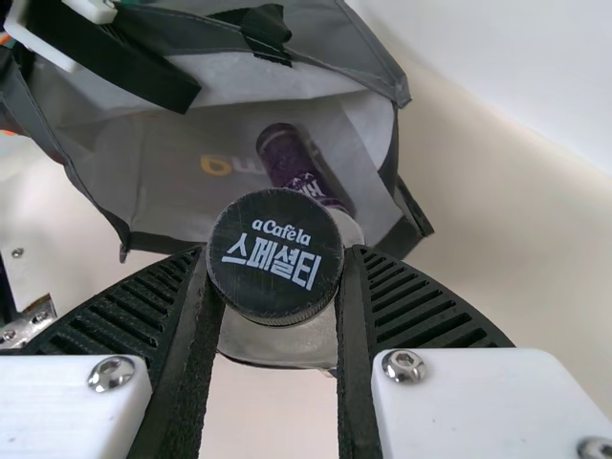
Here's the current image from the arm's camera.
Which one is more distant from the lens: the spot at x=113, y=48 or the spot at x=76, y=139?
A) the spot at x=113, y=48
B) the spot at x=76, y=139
B
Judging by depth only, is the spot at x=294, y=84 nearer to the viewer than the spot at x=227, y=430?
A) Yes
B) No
A
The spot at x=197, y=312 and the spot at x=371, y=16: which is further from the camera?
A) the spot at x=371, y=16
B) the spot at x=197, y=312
A
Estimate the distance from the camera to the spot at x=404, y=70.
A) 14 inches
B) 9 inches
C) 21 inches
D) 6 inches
C
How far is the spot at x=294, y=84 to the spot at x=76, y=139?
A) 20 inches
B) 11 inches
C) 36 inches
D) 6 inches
D
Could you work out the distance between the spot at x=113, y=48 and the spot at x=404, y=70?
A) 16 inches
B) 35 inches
A
